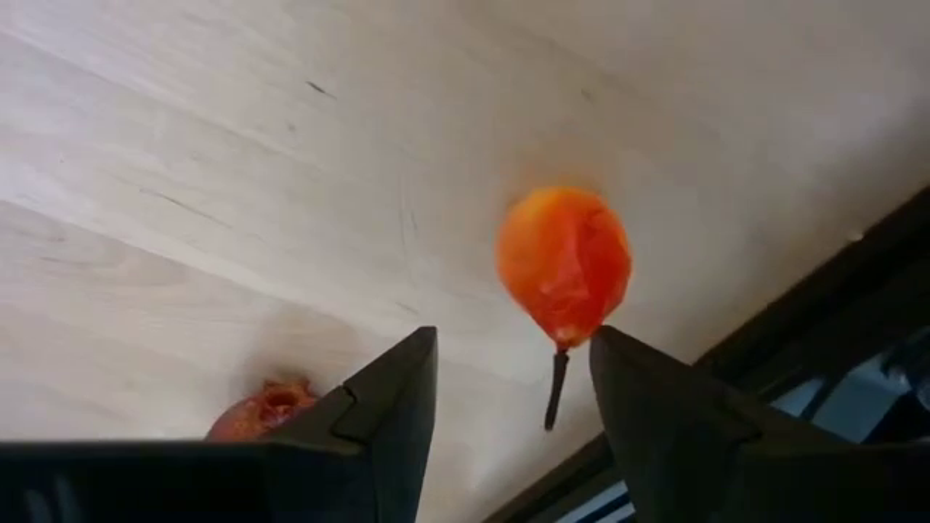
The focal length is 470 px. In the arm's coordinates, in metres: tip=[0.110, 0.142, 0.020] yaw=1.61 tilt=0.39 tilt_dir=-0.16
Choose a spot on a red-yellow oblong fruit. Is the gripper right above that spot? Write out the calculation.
Red-yellow oblong fruit: at (563, 249)
Spot straight below the gripper: (514, 277)
Error right in the picture ≈ 0.008 m
Error up in the picture ≈ 0.026 m
Picture right, in the arm's axes = (cos(yaw), sin(yaw)) = (cos(1.61), sin(1.61)) = (-0.039, 0.999)
Picture up, in the arm's axes = (-sin(yaw), cos(yaw)) = (-0.999, -0.039)
Move = error right × picture right + error up × picture up = 0.008 × (-0.039, 0.999) + 0.026 × (-0.999, -0.039) = (-0.026, 0.007) m
Target = tip + move = (0.110, 0.142) + (-0.026, 0.007) = (0.084, 0.149) m
Distance to move = √((-0.026)² + 0.007²) = 0.027 m
Lined up (within 0.02 m)? 0.027 ≥ 0.02, so no
